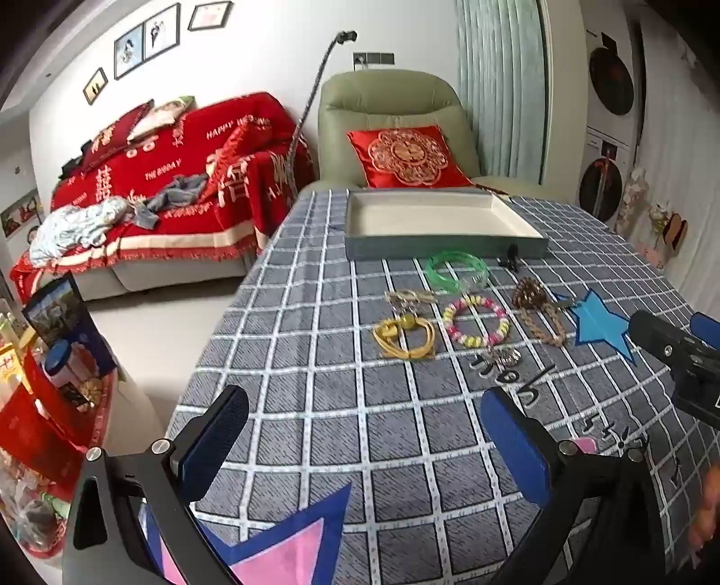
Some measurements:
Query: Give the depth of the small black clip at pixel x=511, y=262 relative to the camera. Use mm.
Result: From where the picture was taken, the small black clip at pixel x=511, y=262 is about 317 millimeters away.
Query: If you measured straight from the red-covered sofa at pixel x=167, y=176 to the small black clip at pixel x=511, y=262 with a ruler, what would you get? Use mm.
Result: The actual distance between the red-covered sofa at pixel x=167, y=176 and the small black clip at pixel x=511, y=262 is close to 1819 millimeters.
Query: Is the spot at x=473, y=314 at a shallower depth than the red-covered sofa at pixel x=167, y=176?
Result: yes
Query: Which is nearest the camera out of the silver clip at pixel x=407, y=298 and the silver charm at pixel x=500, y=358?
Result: In the depth comparison of the silver clip at pixel x=407, y=298 and the silver charm at pixel x=500, y=358, the closer one is the silver charm.
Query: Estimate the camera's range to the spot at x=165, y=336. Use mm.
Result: The spot at x=165, y=336 appears at a camera distance of 1038 millimeters.
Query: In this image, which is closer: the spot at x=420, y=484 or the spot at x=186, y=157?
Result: Of the spot at x=420, y=484 and the spot at x=186, y=157, nearest the camera position is the spot at x=420, y=484.
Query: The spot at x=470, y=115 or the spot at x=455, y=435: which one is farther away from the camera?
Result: Of the spot at x=470, y=115 and the spot at x=455, y=435, the camera is farther from the spot at x=470, y=115.
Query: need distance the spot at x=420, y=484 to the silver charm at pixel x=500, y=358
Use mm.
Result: The spot at x=420, y=484 and the silver charm at pixel x=500, y=358 are 124 millimeters apart.
